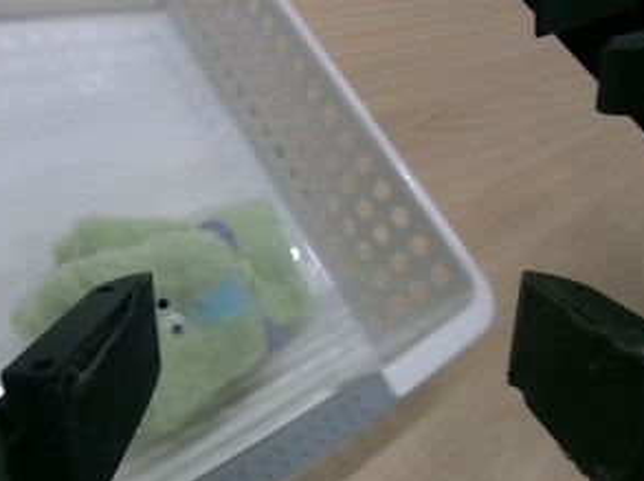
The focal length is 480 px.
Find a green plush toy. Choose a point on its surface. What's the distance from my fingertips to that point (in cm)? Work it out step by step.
Where the fingertips would meet: pixel (339, 295), depth ~ 11.4 cm
Green plush toy: pixel (231, 291), depth ~ 18.5 cm
Ahead = object depth - fingertip depth = 18.5 - 11.4 = 7.1 cm
Right of the fingertips ~ -3.6 cm
Down from the fingertips ~ 0.3 cm
Distance = sqrt(ahead**2 + right**2 + down**2) = sqrt(7.1**2 + (-3.6)**2 + 0.3**2) = 8.0 cm
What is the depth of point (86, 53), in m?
0.28
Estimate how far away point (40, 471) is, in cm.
6.1
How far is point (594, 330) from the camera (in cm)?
7.2
